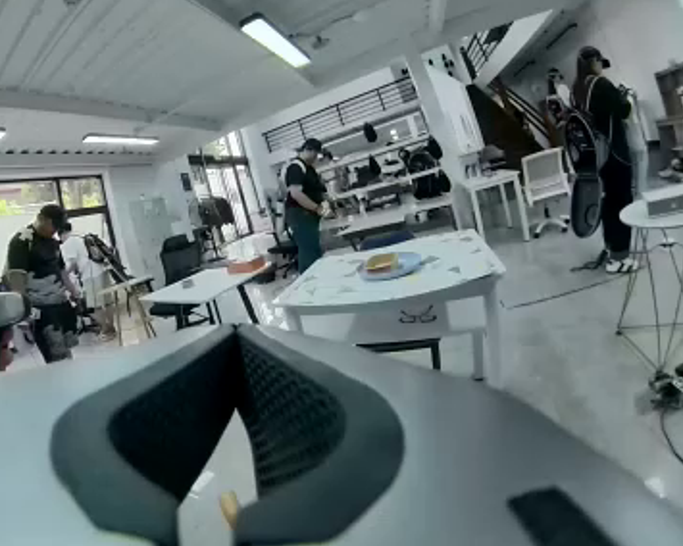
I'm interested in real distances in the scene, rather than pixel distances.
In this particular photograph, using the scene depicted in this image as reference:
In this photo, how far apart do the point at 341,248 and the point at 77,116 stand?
3996 mm

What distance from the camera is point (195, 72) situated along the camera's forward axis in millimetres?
2450

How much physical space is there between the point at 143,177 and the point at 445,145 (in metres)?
4.906

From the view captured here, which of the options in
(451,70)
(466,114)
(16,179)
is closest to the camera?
(16,179)

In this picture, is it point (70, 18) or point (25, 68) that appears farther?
point (25, 68)

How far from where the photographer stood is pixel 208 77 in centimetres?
268.5

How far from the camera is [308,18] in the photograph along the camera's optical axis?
2.238 meters

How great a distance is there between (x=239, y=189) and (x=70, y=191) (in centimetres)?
314.7

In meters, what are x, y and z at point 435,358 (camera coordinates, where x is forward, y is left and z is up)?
(1.399, -0.427, -0.387)

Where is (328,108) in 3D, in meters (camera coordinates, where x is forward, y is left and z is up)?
(5.816, 0.118, 3.554)

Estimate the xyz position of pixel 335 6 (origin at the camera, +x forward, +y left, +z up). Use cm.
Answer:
(218.5, -15.2, 257.2)

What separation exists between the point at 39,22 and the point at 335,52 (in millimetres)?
3462

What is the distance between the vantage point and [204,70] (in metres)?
2.479

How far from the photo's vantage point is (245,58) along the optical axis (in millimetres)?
2557

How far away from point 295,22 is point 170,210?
391.5cm

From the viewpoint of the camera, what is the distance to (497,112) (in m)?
6.437

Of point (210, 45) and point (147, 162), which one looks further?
point (147, 162)

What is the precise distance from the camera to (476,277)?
0.913m

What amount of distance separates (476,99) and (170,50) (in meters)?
7.558

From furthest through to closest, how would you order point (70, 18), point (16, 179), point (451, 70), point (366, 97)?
point (451, 70), point (366, 97), point (16, 179), point (70, 18)

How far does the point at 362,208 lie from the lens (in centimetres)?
389.6

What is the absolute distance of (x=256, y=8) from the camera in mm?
1794
